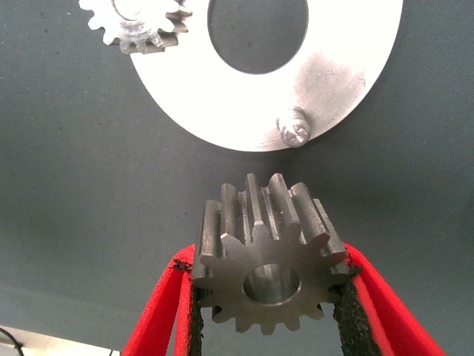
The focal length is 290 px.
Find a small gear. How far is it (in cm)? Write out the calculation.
Pixel: (270, 256)
Opposite edges: (193, 283), (333, 228)
Apparent size = sqrt((333 - 193)**2 + (283 - 228)**2) = 150 px
Actual size ~ 4.0 cm
Distance = focal length * actual size / apparent size = 290 * 4.0 / 150 = 7.7 cm
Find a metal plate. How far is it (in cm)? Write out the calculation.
Pixel: (231, 107)
Opposite edges: (140, 75), (378, 75)
Apparent size = 378 - 140 = 238 px
Actual size ~ 12.7 cm
Distance = focal length * actual size / apparent size = 290 * 12.7 / 238 = 15.5 cm
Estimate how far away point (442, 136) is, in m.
0.168
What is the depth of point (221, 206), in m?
0.080
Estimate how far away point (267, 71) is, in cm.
15.5
